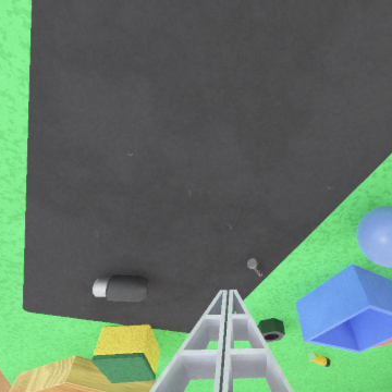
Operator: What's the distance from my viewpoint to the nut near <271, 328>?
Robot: 32.0 centimeters
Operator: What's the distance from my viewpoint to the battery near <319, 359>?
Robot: 40.1 centimeters
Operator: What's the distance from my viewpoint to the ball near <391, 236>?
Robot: 15.9 centimeters
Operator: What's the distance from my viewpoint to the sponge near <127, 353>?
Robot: 32.4 centimeters
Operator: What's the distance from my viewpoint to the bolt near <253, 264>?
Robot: 24.1 centimeters
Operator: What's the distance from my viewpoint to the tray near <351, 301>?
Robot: 23.0 centimeters
